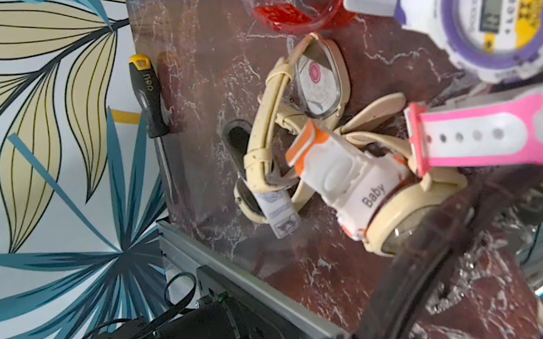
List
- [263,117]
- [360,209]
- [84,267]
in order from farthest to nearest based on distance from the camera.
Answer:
[84,267] → [263,117] → [360,209]

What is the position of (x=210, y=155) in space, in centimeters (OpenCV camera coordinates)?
(-5.0, -1.4, 40.0)

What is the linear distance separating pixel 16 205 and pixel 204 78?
36.0 centimetres

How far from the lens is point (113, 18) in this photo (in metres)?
0.639

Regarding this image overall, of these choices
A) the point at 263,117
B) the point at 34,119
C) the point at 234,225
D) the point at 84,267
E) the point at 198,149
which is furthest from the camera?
the point at 84,267

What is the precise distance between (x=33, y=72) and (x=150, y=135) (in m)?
0.208

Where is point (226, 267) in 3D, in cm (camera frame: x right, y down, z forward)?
(-3.6, 8.1, 41.9)

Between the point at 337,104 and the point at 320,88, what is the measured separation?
0.047ft

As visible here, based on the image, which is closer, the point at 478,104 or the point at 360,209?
the point at 478,104

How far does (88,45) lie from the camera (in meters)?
0.629

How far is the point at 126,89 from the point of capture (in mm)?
652

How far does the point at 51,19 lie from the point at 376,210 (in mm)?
596

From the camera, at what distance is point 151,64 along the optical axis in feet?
1.685

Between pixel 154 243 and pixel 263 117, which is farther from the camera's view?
pixel 154 243

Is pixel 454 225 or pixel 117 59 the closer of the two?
pixel 454 225

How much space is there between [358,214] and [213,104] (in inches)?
9.68

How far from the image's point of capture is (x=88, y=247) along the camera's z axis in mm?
649

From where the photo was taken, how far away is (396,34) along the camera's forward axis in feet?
0.527

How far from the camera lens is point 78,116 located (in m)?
0.630

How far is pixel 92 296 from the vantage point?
0.657m

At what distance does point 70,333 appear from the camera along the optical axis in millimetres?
649

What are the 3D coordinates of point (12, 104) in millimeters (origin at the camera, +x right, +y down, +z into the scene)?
(-307, -79, 600)

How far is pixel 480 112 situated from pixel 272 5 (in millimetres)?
140
